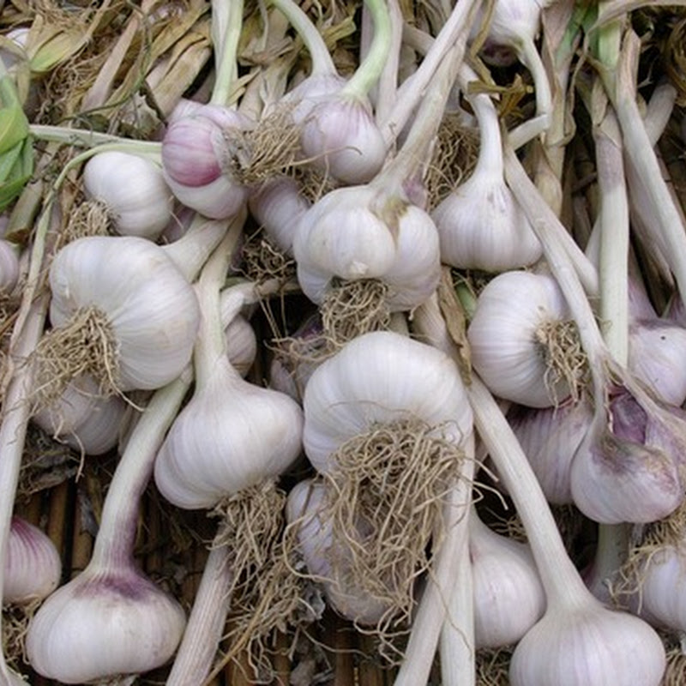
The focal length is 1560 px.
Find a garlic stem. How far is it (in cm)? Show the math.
Position in the image: (213, 306)
Edges: (201, 385), (241, 210)
Apparent span = √((241 − 201)² + (385 − 210)²) = 180 px
True span ≈ 6.0 cm
Depth = focal length × true span ÷ apparent span = 1560 × 6.0 ÷ 180 = 52.0 cm
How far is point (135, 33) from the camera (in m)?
0.615
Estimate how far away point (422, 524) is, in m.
0.461
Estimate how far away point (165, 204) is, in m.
0.536
